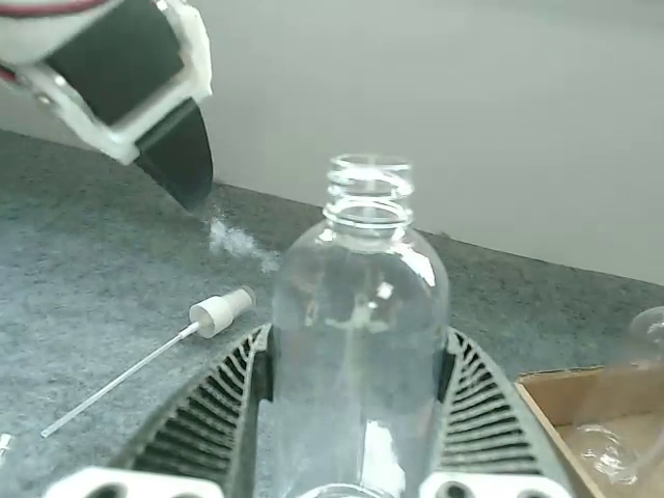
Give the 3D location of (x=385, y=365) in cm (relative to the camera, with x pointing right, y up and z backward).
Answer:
(0.9, -2.6, -10.7)

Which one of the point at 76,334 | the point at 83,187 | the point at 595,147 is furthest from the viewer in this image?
the point at 83,187

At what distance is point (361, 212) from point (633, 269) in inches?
16.49

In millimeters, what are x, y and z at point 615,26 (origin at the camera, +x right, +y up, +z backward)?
(200, 164, -344)

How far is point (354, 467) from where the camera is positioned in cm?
11.3

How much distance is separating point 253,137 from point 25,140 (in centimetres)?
27.5

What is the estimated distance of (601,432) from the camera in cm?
27.0

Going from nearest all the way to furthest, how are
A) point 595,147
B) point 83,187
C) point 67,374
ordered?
point 67,374 < point 595,147 < point 83,187

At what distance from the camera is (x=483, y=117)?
402mm

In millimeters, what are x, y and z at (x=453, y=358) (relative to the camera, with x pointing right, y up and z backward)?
(27, -27, -116)

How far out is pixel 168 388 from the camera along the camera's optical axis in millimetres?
260

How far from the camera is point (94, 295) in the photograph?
318 mm

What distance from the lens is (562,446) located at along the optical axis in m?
0.21

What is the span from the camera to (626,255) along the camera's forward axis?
1.390ft

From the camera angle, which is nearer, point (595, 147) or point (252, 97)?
point (595, 147)

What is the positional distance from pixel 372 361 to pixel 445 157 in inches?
13.76

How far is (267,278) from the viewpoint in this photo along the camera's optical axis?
0.36 m

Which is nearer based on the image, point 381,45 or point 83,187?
point 381,45

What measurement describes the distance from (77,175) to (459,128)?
37.3 cm

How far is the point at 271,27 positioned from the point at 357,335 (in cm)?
38.6

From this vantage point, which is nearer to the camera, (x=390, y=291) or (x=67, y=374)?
(x=390, y=291)

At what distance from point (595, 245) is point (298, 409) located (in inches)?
15.57

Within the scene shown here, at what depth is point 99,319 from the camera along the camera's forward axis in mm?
298
